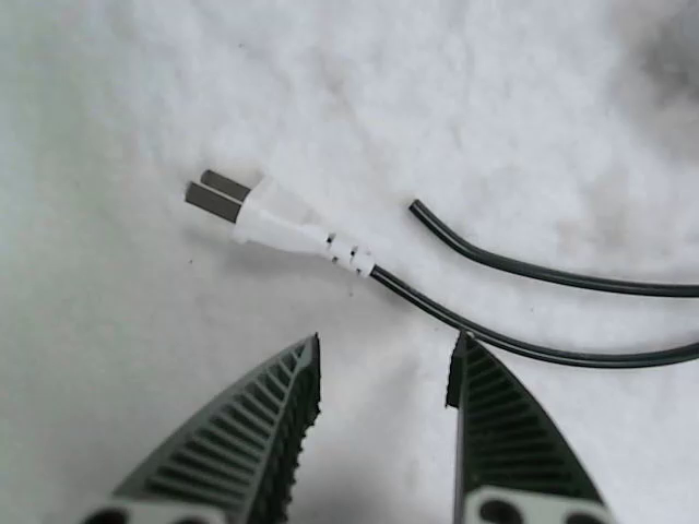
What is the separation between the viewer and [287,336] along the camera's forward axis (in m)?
0.152

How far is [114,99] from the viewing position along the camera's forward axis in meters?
0.149

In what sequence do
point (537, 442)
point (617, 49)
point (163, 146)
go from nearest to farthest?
1. point (537, 442)
2. point (617, 49)
3. point (163, 146)

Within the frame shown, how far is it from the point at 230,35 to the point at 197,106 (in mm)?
22

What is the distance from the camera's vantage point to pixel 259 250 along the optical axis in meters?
0.149

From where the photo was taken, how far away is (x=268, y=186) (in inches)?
5.56

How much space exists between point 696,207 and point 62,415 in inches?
8.01

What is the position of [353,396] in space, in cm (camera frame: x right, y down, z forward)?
(0.1, 4.1, 15.1)

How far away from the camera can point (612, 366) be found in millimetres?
134

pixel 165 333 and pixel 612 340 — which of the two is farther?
pixel 165 333

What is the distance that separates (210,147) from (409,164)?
0.193 feet

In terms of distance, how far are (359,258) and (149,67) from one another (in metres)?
0.084

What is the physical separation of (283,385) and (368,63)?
88 millimetres

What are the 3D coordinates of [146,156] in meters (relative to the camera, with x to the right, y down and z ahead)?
(-0.061, -0.033, 0.150)

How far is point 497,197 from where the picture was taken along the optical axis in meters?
0.135

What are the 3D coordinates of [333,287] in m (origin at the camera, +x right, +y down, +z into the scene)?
(-0.005, 0.007, 0.147)

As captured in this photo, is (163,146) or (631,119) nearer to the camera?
(631,119)

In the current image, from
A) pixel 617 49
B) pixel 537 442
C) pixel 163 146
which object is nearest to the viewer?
pixel 537 442

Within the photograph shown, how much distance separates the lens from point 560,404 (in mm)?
141

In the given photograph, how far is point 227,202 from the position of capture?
0.421 ft

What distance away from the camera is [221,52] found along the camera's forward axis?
0.141m

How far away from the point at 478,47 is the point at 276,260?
81 mm

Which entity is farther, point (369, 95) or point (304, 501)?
point (304, 501)
